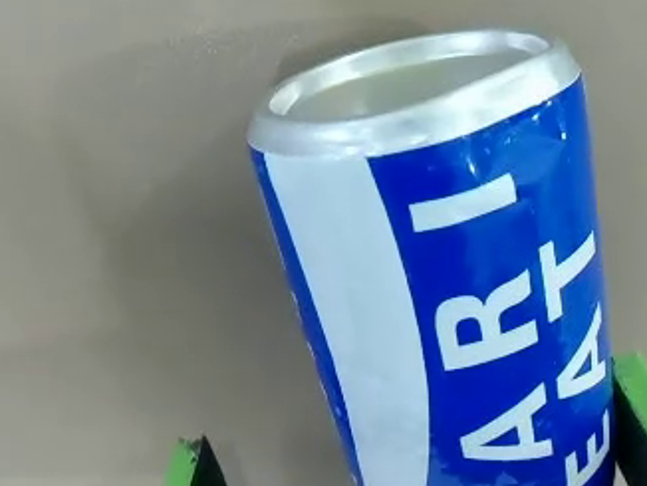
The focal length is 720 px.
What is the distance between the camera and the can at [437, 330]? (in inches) 4.0
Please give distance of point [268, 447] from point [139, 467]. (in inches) 1.2
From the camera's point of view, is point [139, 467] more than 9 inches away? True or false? False.
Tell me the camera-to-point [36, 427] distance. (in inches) 5.9
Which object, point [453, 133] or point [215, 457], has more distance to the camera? point [215, 457]
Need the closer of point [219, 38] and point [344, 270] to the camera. point [344, 270]
